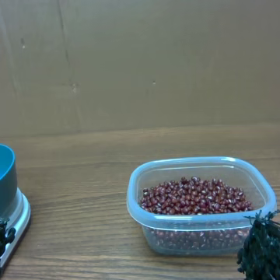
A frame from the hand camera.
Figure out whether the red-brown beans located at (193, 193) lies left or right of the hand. Right
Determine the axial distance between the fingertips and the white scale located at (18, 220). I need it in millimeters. About 189 mm
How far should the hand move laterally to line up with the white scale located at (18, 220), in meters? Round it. Left by 0.15 m
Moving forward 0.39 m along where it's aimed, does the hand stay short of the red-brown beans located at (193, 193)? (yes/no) No
